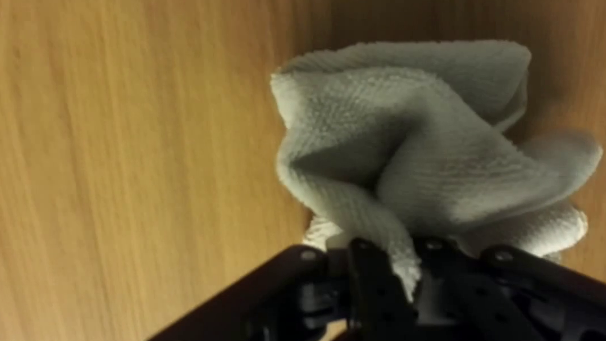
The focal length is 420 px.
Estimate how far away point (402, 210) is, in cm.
14.0
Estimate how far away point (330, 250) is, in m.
0.134
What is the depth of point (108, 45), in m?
0.160
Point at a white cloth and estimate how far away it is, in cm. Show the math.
Location: (442, 154)
Opposite edges: (280, 180), (601, 155)
Span in the image = √((601 - 280)² + (180 - 155)²) = 322 px
True span ≈ 10.9 cm
Distance = focal length · true span / span in the image = 420 · 10.9 / 322 = 14.2 cm
